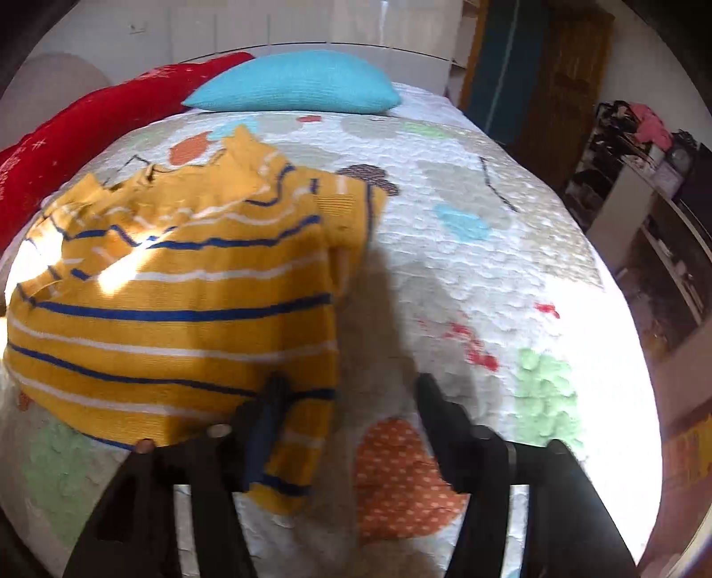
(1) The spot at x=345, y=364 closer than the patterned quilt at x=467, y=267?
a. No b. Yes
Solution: b
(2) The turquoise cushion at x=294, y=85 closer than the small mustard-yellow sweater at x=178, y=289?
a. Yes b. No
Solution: b
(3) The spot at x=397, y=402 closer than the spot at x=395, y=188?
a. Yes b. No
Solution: a
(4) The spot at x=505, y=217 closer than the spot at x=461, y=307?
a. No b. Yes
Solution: a
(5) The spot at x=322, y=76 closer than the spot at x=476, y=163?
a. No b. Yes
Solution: a
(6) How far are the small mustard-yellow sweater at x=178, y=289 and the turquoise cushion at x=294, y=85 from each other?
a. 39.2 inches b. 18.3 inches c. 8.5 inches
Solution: b
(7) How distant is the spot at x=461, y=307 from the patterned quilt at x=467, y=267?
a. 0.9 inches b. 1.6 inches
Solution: b
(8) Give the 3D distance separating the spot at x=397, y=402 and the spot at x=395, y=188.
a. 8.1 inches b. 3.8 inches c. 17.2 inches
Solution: a
